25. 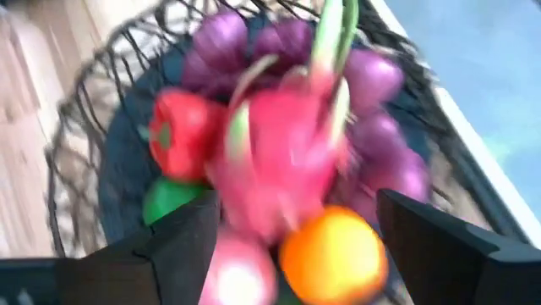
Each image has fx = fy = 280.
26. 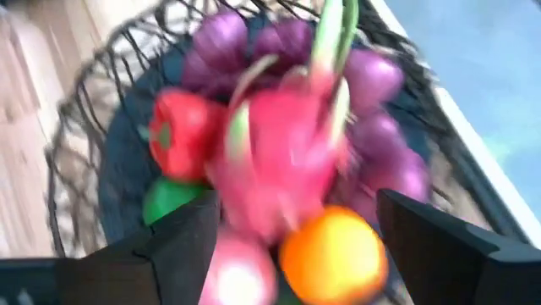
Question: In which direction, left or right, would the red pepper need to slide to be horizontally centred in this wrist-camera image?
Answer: right

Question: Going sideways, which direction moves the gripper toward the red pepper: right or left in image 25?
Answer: left

